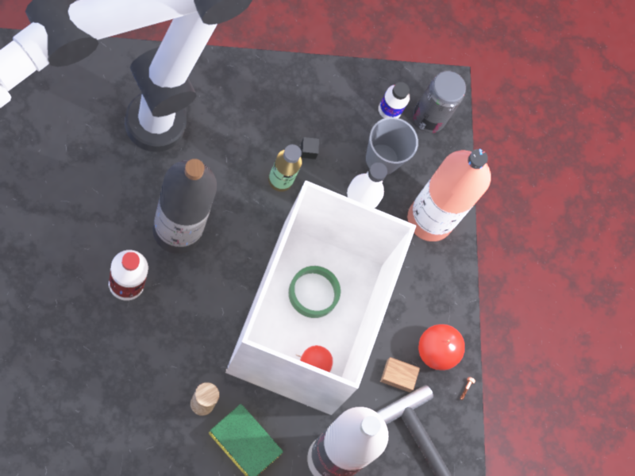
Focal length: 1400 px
Operator: How far away does the hammer at pixel (416, 426) sit from the point where this was shot (centimetres)? Format: JSON
Robot: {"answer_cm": 245}
Operator: From where this photo was taken, how far away is the bottle at pixel (128, 274) (centimetres)? Format: JSON
Robot: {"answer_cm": 235}
Operator: Measure the hammer at pixel (416, 426) to the bottle at pixel (128, 274), straight line. Answer in centimetres. Format: JSON
Robot: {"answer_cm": 57}
